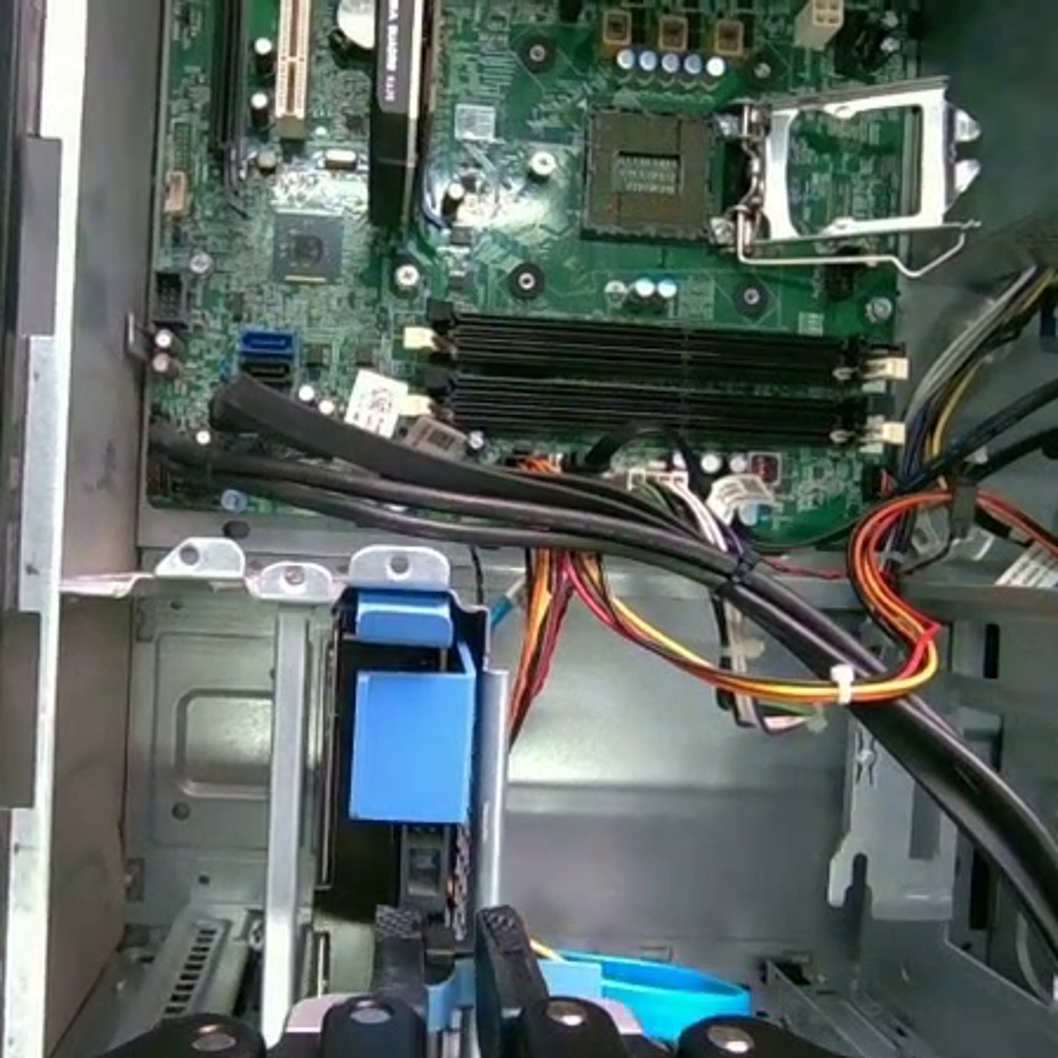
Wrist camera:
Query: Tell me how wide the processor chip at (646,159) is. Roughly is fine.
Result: 0.04 m.
